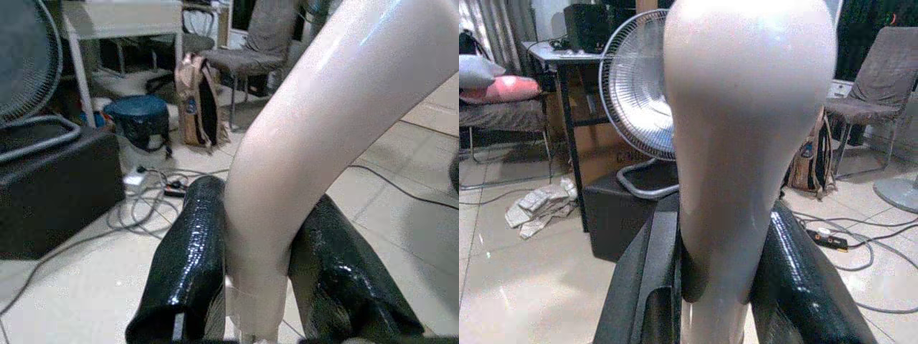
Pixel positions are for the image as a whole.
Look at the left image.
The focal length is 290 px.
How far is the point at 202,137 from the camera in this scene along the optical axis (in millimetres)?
1392

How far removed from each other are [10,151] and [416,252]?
4.235 feet

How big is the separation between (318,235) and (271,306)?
44mm

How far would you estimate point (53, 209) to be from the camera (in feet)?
2.825

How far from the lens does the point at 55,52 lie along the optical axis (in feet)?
2.676

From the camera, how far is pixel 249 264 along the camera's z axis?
76 millimetres

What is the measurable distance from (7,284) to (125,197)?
42.3 cm

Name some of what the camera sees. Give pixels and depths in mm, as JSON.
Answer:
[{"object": "cream dustpan handle", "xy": [316, 136], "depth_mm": 59}]

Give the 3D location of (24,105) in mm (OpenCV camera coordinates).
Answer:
(-566, -175, 789)

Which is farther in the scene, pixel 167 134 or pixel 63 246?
pixel 167 134

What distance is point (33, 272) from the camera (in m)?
0.834

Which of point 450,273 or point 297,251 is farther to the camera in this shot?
point 450,273

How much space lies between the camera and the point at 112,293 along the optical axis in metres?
0.795

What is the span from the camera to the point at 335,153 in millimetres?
61

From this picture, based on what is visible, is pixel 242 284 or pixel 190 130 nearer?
pixel 242 284

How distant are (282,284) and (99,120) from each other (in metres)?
1.340

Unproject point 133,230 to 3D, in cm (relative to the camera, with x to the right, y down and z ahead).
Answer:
(-32.6, 20.8, 97.6)

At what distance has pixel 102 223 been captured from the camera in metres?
0.992
